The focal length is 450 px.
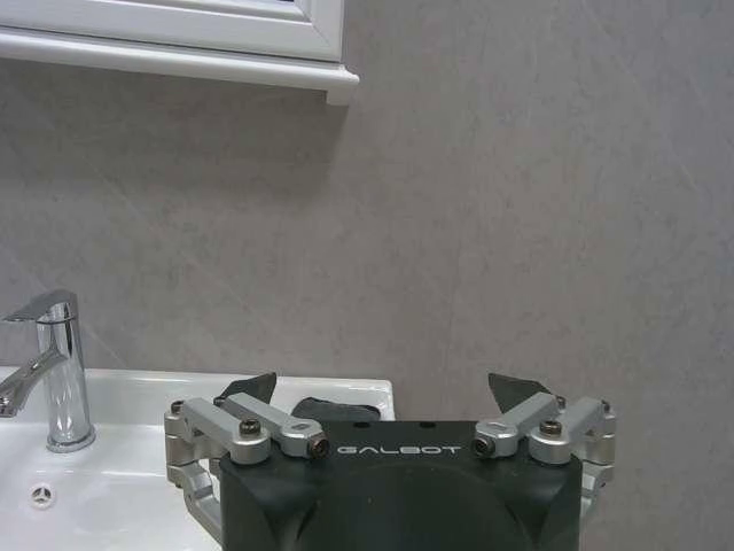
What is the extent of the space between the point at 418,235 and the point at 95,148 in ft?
1.32

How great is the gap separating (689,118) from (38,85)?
2.589 feet

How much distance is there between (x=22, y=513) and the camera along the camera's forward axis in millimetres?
479

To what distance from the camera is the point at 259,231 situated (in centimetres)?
56.3

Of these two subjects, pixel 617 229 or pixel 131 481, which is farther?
pixel 617 229

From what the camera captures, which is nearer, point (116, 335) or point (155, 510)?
point (155, 510)

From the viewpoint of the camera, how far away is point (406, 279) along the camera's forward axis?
595mm

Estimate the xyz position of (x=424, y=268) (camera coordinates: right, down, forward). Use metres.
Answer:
(0.085, -0.014, 0.593)

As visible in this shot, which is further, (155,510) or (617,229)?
(617,229)

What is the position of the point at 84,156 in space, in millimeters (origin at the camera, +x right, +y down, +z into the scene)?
(-326, -144, 524)

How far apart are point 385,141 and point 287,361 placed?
31.5 centimetres

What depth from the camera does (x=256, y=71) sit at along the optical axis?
0.42m

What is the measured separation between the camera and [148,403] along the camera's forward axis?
578 mm

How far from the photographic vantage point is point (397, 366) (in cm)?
62.5

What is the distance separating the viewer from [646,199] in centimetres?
58.7

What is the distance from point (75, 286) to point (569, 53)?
0.67 meters

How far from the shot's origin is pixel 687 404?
26.22 inches

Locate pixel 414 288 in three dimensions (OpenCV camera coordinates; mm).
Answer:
(72, 13, 599)

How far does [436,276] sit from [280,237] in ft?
0.69

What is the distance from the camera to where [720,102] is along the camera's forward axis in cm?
56.4

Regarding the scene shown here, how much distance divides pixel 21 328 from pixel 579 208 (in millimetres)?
736
